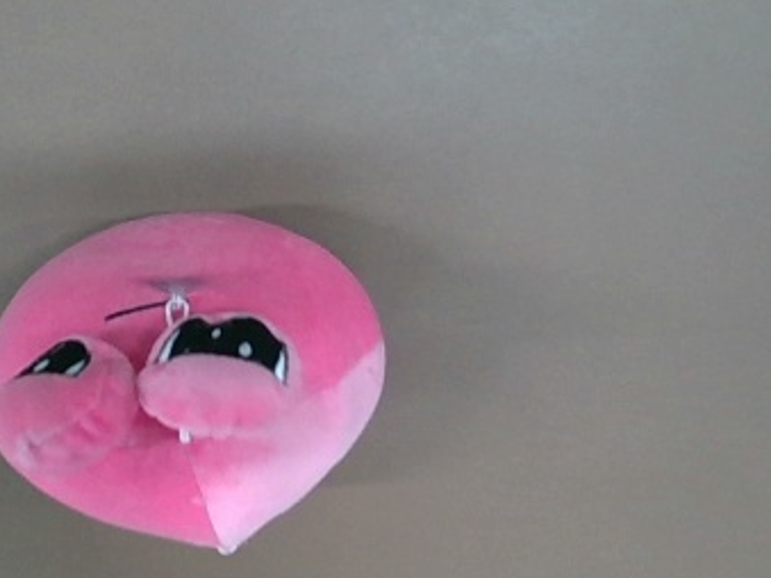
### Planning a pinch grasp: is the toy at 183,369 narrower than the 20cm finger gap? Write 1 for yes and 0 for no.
1

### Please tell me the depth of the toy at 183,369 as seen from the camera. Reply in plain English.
The toy at 183,369 has a depth from the camera of 31.2cm.

